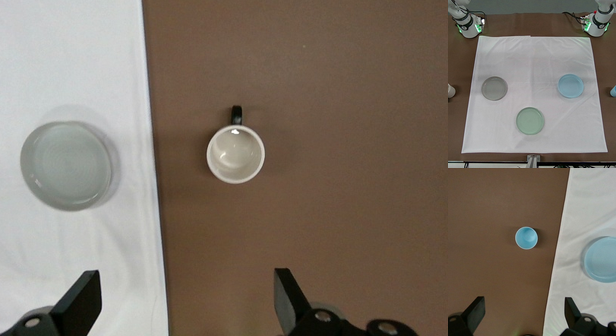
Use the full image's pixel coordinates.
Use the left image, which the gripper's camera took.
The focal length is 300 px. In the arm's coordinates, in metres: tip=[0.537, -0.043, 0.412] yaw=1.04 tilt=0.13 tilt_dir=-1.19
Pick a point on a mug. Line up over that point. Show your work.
Mug: pixel (235, 155)
Spot straight below the gripper: (215, 151)
Offset right in the picture: about 0.039 m
Offset up in the picture: about -0.009 m
Picture right, in the arm's axes = (cos(yaw), sin(yaw)) = (cos(1.04), sin(1.04)) = (0.506, 0.862)
Picture up, in the arm's axes = (-sin(yaw), cos(yaw)) = (-0.862, 0.506)
Move = offset right * picture right + offset up * picture up = 0.039 * (0.506, 0.862) + (-0.009) * (-0.862, 0.506) = (0.027, 0.029) m
Target = tip + move = (0.537, -0.043) + (0.027, 0.029) = (0.564, -0.014) m
Length of the move = sqrt(0.027^2 + 0.029^2) = 0.040 m
Lined up before moving (within 0.02 m)? 0.040 >= 0.02, so no
